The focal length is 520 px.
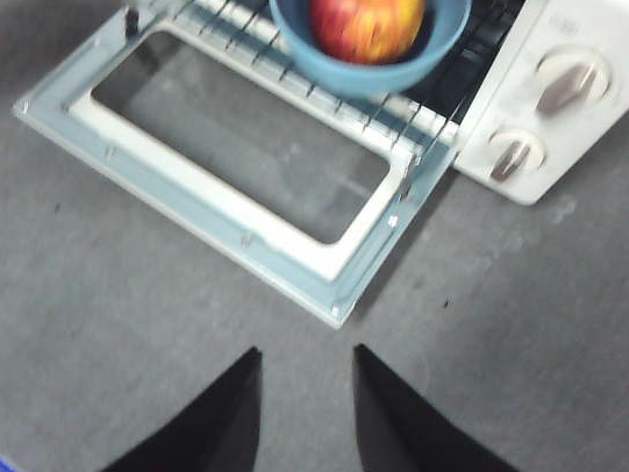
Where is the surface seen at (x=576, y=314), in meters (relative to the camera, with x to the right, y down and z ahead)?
(0.190, 0.057, 0.387)

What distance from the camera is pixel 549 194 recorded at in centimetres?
42.4

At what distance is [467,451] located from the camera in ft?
0.253

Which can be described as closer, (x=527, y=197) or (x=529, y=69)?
(x=529, y=69)

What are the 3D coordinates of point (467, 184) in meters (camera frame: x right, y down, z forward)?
(0.124, -0.042, 0.426)

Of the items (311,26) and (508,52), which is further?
(311,26)

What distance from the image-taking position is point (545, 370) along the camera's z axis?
0.370m

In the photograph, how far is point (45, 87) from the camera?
0.396 m

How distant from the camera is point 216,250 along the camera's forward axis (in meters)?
0.393

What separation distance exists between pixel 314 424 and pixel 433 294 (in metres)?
0.127

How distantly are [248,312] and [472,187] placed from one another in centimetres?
20.4

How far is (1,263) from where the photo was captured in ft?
1.249

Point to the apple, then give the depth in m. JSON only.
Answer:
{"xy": [366, 8], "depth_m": 0.305}

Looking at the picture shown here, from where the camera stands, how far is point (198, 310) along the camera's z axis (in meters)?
0.374

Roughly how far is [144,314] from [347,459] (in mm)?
170

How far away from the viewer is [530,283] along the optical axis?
1.295 feet

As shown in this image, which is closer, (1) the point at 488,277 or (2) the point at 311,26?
(2) the point at 311,26

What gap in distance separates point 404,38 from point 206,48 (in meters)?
0.184
